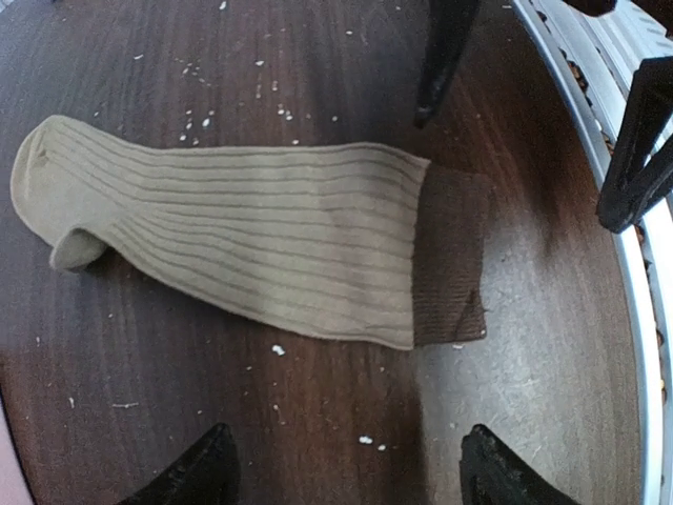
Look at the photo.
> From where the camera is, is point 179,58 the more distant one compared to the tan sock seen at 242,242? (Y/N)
Y
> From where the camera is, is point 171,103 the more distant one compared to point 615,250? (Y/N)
Y
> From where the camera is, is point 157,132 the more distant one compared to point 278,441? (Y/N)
Y
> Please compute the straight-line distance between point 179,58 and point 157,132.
5.7 cm
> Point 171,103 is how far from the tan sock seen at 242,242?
10.3 cm
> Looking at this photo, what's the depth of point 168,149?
16.6 cm
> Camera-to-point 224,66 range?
17.4 cm
